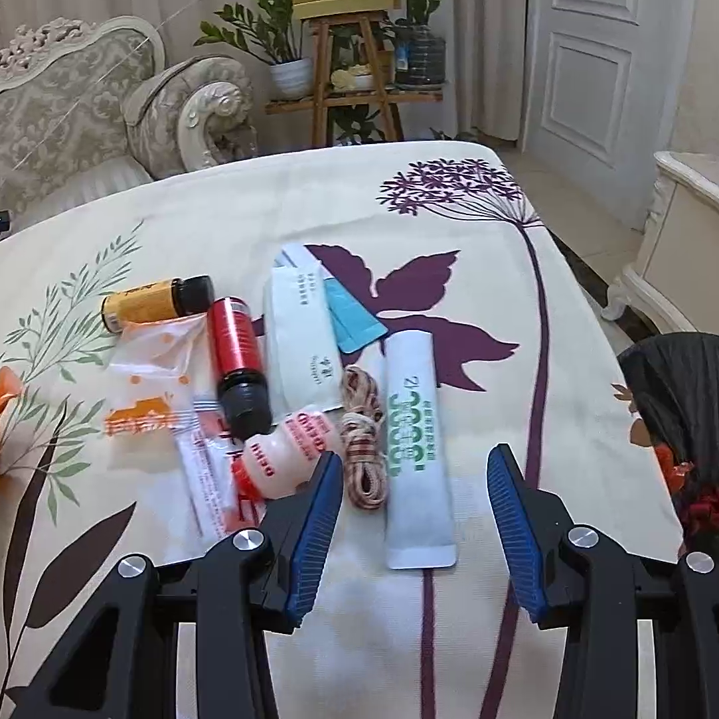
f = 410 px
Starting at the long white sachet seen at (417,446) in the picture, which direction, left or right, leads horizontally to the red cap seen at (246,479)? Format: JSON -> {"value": "left"}
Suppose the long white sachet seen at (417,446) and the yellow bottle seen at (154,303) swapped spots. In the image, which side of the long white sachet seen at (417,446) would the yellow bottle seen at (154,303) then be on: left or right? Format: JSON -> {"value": "right"}
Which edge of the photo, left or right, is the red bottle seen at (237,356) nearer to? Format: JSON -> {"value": "left"}
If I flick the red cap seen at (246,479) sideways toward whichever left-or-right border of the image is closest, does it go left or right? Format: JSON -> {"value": "left"}
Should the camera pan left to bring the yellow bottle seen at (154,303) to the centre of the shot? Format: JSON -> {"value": "yes"}
